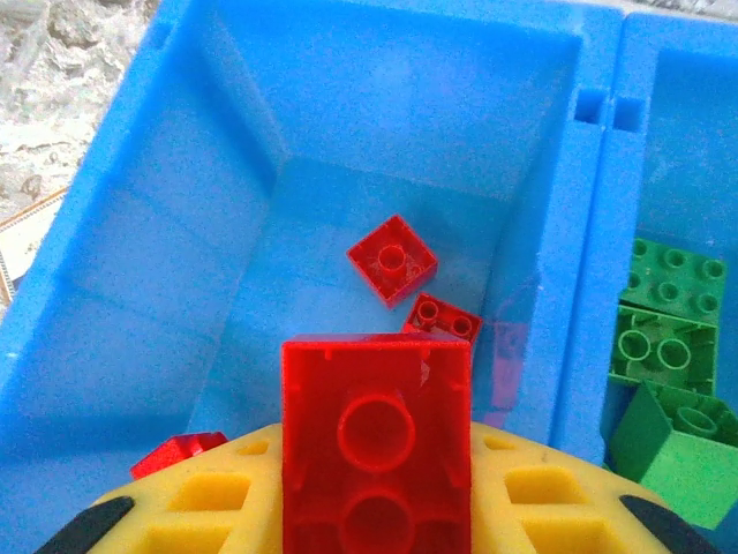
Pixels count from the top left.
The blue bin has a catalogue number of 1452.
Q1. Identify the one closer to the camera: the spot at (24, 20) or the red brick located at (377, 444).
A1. The red brick located at (377, 444)

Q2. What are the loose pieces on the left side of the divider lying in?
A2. A blue plastic bin

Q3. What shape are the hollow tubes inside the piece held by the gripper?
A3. Round, like short cylinders

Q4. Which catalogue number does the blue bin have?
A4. 1452

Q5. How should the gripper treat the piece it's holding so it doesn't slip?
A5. Keep a firm, even squeeze on both sides and move it smoothly.

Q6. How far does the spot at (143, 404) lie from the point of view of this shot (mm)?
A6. 185 mm

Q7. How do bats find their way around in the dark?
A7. Many bats use echolocation, making high-pitched calls and listening for the echoes.

